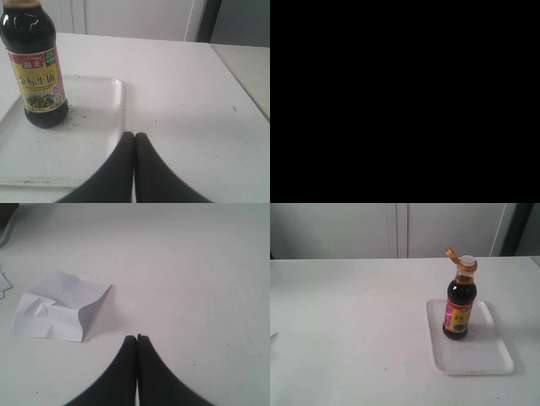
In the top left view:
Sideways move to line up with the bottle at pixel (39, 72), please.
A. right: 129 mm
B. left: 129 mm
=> B.
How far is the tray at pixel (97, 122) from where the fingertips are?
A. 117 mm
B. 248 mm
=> B.
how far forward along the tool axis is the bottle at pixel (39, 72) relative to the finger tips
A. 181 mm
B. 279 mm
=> A.
